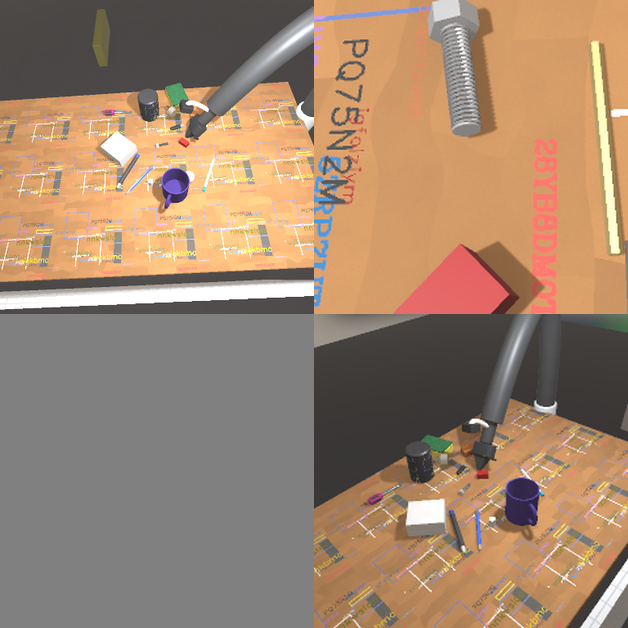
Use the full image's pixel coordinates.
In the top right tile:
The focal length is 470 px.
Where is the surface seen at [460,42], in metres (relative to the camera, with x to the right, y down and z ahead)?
(-0.003, -0.038, 0.159)

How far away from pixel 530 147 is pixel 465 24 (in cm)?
4.8

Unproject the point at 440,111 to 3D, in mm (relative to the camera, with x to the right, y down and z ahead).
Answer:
(-10, -16, 165)

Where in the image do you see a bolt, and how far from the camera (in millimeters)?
[459, 70], 155 millimeters

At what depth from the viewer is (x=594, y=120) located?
0.150m

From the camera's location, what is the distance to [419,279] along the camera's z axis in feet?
0.484

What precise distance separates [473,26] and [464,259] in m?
0.081

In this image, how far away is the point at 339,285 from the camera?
0.154 m

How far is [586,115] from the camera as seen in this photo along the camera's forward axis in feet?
0.496

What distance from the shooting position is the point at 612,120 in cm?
14.8

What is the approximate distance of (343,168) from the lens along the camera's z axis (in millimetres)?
168

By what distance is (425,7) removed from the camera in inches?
7.17

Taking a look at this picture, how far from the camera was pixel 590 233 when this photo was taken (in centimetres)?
13.8
